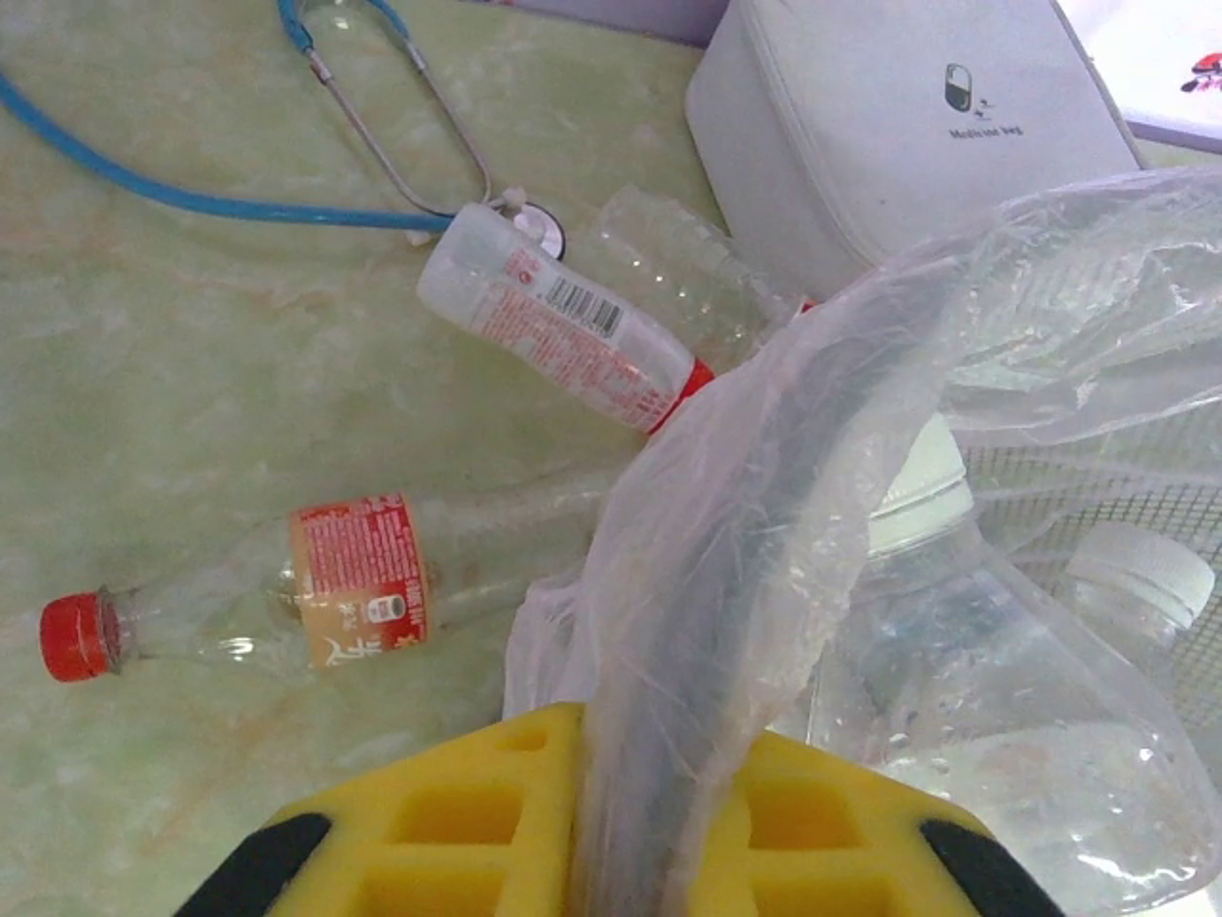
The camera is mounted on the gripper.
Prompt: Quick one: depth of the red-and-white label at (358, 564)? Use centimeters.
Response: Its depth is about 27.8cm.

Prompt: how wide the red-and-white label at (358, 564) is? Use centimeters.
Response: I'd estimate 4.5cm.

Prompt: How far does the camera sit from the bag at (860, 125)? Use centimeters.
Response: Roughly 39.8cm from the viewpoint.

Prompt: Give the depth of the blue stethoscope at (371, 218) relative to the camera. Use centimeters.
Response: I'd estimate 37.5cm.

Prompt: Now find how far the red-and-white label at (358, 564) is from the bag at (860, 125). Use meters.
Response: Roughly 0.336m.

